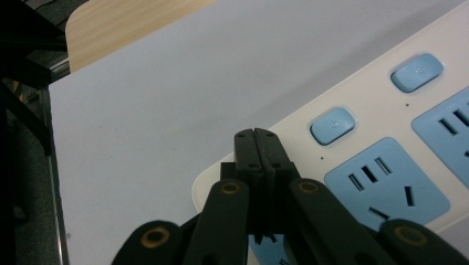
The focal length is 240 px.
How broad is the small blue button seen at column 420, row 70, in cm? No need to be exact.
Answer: 1 centimetre
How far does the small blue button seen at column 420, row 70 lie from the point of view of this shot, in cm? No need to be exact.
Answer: 10 centimetres
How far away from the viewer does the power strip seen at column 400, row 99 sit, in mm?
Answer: 102 millimetres
